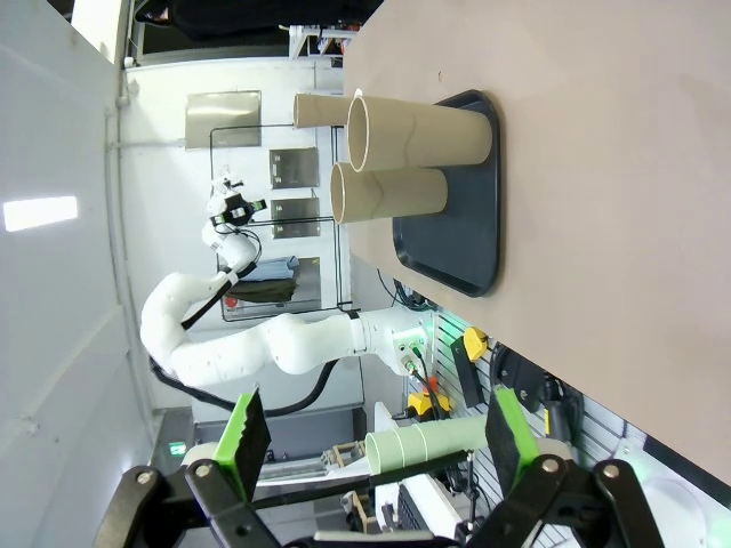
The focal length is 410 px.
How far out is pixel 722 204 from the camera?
201 millimetres

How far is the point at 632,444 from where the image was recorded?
0.43 metres

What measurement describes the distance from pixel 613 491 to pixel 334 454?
3.59m

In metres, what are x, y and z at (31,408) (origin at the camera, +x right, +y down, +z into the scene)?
(-2.249, 0.835, 2.031)

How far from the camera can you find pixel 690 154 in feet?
0.72

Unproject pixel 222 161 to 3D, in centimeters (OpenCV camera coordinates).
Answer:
(-151.7, -127.3, 403.5)

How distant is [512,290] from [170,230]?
4271 mm

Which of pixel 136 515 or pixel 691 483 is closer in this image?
pixel 136 515

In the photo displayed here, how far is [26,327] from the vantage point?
213.0 cm

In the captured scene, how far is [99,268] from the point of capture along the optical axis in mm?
3458

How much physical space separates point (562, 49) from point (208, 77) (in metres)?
4.50

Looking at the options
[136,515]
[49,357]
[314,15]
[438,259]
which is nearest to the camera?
[136,515]

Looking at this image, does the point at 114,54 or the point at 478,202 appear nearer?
the point at 478,202

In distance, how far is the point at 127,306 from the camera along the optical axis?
4005 mm

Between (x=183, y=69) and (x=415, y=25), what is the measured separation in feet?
13.96

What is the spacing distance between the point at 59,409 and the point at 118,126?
3.01 metres

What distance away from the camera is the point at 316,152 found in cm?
417.7

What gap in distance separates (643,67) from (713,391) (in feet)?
0.81

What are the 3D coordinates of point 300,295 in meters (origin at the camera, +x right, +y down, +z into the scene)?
(-0.706, 0.125, 4.379)

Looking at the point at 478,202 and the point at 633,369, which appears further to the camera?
the point at 478,202

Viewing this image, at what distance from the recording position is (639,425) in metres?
0.28

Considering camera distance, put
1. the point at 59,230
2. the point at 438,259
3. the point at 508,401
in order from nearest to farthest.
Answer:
the point at 508,401
the point at 438,259
the point at 59,230

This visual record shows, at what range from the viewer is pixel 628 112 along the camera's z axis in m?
0.27
